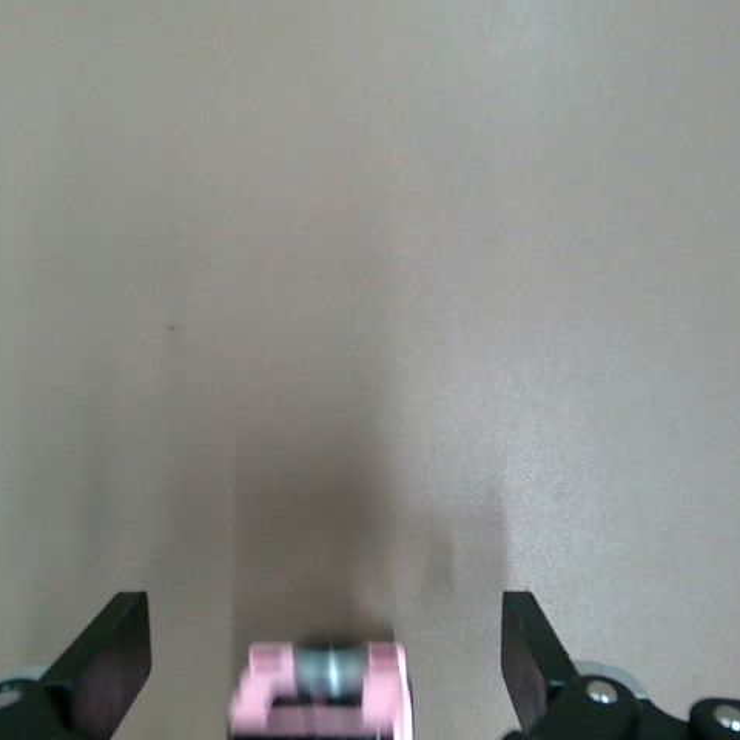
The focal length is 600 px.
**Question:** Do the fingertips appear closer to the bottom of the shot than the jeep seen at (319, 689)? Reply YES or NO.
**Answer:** NO

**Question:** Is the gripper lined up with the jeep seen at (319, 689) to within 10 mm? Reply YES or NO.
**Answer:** NO

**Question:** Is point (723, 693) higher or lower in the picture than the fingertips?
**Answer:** lower

